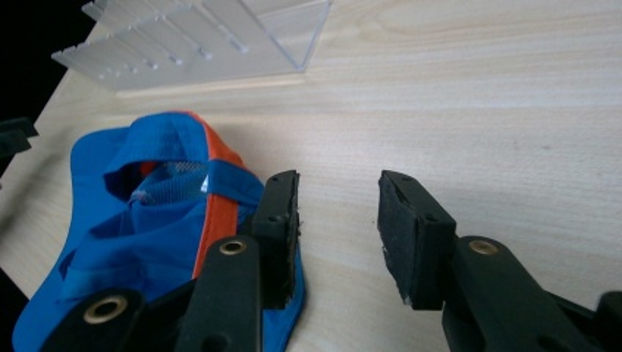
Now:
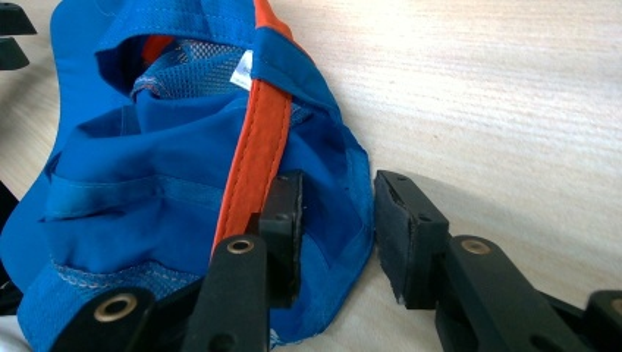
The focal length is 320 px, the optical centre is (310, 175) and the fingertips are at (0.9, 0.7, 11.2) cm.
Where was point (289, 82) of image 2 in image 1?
[235, 192]
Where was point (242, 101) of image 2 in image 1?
[203, 207]
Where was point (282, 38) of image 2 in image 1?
[228, 165]
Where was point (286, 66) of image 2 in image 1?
[232, 182]
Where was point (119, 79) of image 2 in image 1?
[121, 190]
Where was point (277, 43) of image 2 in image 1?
[225, 168]
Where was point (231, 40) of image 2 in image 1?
[200, 159]
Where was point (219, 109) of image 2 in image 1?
[186, 212]
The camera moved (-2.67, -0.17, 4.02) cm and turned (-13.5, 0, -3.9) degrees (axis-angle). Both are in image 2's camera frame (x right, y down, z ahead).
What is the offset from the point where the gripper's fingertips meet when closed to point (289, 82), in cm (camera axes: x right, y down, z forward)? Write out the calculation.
In image 1: (235, 192)
Lens distortion: small
Corrected for the turn = (235, 192) rotated by (13.5, 0, 3.9) degrees = (235, 111)
Disparity in x = 235 - 289 = -54 px
Pixels from centre = 235 - 310 = -75 px
Depth = (focal length * move right - pixels from centre * move ahead) / disparity = (320 * (-2.67) - (-75) * 4.02) / (-54) = (-854.4 - (-301.5)) / (-54) = -552.9 / (-54) = 10.2 cm
Right of the camera = (x - centre x) * depth / focal length = (289 - 310) * 10.2 / 320 = -0.7 cm
Down from the camera = (y - centre y) * depth / focal length = (82 - 175) * 10.2 / 320 = -3.0 cm
From the fingertips = (right, down, depth) - fingertips = (-0.7, -3.0, 10.2) - (0.9, 0.7, 11.2) = (-1.6, -3.7, -1.0) cm
Between the fingers? no
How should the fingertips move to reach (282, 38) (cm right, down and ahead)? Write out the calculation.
In image 1: (228, 165)
Lens distortion: small
Corrected for the turn = (228, 165) rotated by (13.5, 0, 3.9) degrees = (228, 82)
Disparity in x = 228 - 282 = -54 px
Pixels from centre = 228 - 310 = -82 px
Depth = (focal length * move right - pixels from centre * move ahead) / disparity = (320 * (-2.67) - (-82) * 4.02) / (-54) = (-854.4 - (-329.64)) / (-54) = -524.76 / (-54) = 9.7 cm
Right of the camera = (x - centre x) * depth / focal length = (282 - 310) * 9.7 / 320 = -0.8 cm
Down from the camera = (y - centre y) * depth / focal length = (38 - 175) * 9.7 / 320 = -4.2 cm
From the fingertips = (right, down, depth) - fingertips = (-0.8, -4.2, 9.7) - (0.9, 0.7, 11.2) = (-1.7, -4.9, -1.5) cm
Between the fingers? no
